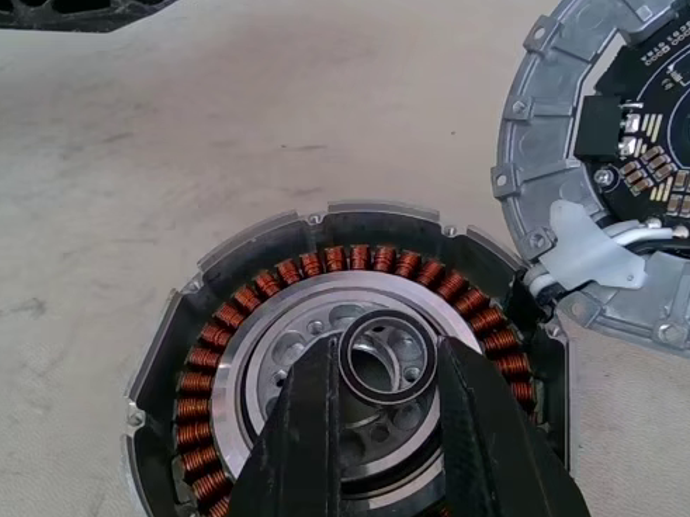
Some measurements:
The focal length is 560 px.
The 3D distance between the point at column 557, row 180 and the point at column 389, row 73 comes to 11.0 centimeters.
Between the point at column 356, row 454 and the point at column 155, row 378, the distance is 4.4 centimeters.
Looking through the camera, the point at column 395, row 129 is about 18.4 centimeters away.
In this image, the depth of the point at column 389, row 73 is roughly 20.3 centimeters.
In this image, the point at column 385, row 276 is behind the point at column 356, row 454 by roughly 2.6 centimeters.
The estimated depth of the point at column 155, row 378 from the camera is 10.8 centimeters.
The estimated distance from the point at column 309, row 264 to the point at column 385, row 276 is 1.7 centimeters.
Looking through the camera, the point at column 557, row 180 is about 11.0 centimeters away.
